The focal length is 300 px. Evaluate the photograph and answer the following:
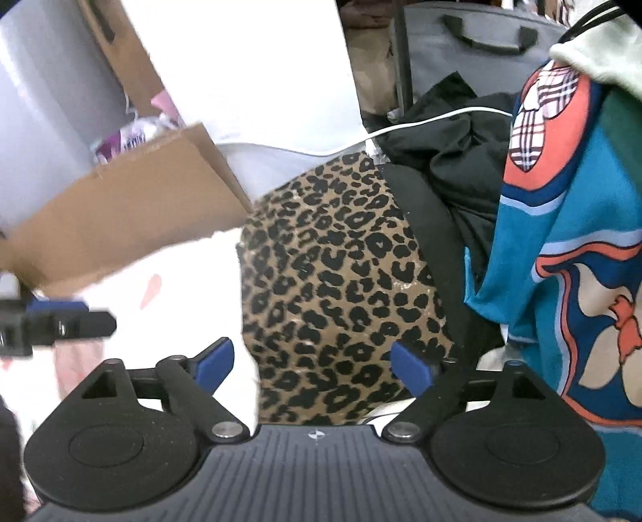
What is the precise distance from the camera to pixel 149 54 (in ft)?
0.82

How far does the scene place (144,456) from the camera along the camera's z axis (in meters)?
0.04

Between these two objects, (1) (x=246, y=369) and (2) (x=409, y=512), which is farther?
(1) (x=246, y=369)

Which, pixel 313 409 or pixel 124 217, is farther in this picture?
pixel 124 217

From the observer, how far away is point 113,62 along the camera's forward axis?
43.9cm

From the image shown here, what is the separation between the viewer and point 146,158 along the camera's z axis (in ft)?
1.10

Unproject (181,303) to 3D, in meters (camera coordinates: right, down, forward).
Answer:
(-0.212, 0.043, 0.417)

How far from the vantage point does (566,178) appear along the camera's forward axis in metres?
0.13

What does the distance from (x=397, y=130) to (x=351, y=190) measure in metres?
0.13

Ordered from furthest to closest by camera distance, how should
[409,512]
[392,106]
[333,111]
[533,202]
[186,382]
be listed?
[392,106]
[333,111]
[533,202]
[186,382]
[409,512]

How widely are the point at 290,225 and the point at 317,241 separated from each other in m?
0.04

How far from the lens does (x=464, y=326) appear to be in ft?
0.90

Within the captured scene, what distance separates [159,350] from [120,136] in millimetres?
367

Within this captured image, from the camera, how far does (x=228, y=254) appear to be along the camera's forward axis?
0.43 metres

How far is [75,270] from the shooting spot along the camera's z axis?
1.902 ft

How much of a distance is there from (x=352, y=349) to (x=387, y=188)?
20.1 centimetres

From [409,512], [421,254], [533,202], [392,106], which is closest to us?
[409,512]

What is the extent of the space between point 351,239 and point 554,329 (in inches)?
8.76

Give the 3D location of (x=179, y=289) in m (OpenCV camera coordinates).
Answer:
(-0.221, 0.023, 0.432)

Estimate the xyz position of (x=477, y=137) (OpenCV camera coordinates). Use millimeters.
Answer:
(231, -204, 367)

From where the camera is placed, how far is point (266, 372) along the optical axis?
0.29 metres

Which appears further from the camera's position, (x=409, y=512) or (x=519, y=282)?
(x=519, y=282)

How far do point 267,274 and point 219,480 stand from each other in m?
0.28
